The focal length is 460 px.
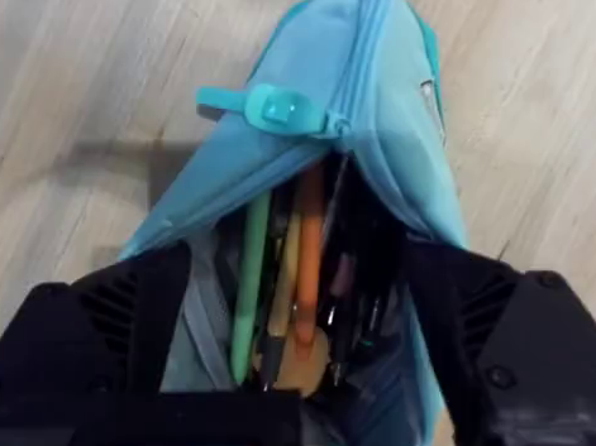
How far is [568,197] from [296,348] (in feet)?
0.630

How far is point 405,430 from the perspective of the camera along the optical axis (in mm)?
223

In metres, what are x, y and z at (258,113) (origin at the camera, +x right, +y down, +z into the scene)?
(-0.017, -0.047, 0.197)

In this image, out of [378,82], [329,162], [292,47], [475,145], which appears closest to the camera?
[378,82]

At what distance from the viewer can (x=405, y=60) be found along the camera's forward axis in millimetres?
204

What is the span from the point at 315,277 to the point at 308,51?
0.334 ft

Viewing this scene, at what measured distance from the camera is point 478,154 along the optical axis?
0.885 feet

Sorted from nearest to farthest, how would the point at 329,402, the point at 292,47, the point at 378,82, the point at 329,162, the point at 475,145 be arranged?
1. the point at 378,82
2. the point at 292,47
3. the point at 329,162
4. the point at 329,402
5. the point at 475,145

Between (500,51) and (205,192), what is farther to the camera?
(500,51)

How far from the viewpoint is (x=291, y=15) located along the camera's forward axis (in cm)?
21.8

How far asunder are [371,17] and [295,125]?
0.050 meters

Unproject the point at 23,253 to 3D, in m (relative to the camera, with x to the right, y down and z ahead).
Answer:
(-0.143, 0.016, 0.239)

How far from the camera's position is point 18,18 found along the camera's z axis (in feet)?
0.709

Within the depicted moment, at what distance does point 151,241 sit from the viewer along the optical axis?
20.1 centimetres

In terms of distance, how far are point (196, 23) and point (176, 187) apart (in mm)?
88

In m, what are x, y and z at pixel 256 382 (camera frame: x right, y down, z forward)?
(-0.022, 0.083, 0.242)

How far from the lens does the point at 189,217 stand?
0.203m

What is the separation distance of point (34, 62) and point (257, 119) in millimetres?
118

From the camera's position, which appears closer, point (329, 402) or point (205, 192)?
point (205, 192)

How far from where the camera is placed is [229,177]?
201mm

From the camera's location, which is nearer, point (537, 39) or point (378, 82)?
point (378, 82)

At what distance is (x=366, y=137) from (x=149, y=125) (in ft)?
0.376

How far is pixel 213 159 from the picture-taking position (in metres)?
0.203
